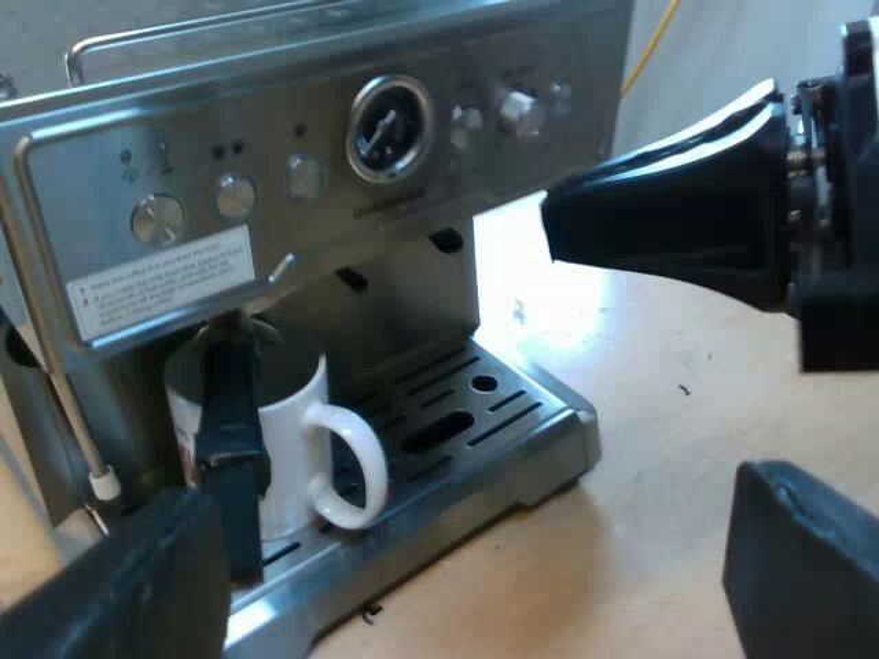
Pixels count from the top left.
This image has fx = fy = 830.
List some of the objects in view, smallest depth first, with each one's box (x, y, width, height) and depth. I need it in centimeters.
black portafilter: [543, 25, 336, 346], 22.2 cm
silver espresso machine: [0, 0, 632, 656], 33.4 cm
white mug: [165, 328, 222, 212], 41.2 cm

